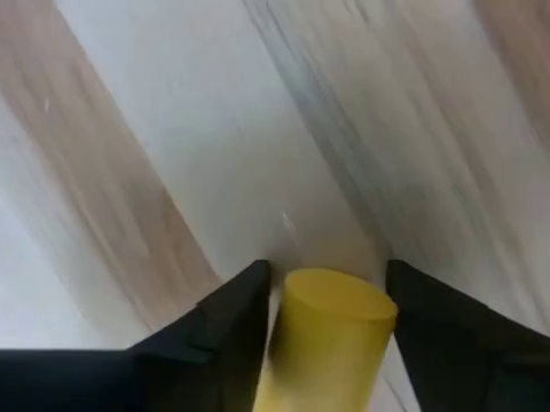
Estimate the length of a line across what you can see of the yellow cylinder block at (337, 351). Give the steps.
Actual span ~ 2.7 cm
Edge pixels: (272, 335), (380, 362)
Apparent span = sqrt((380 - 272)**2 + (362 - 335)**2) = 111 px
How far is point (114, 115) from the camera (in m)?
0.102
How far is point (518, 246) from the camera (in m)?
0.105
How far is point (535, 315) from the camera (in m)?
0.108
